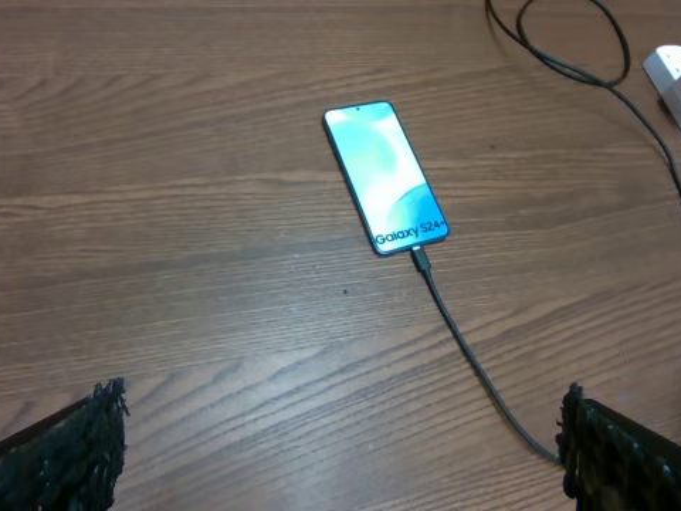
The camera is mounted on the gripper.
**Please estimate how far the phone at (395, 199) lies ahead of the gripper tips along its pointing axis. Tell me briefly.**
33.7 centimetres along the approach axis.

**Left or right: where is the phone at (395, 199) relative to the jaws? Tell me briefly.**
Right, judging by the image.

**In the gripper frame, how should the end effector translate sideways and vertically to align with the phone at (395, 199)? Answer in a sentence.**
Shift 4.4 centimetres right and 6.9 centimetres down.

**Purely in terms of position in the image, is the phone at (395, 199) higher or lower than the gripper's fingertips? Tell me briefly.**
The phone at (395, 199) is higher in the image.

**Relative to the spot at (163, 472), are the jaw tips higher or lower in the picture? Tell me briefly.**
In the picture, the jaw tips appear higher than the spot at (163, 472).

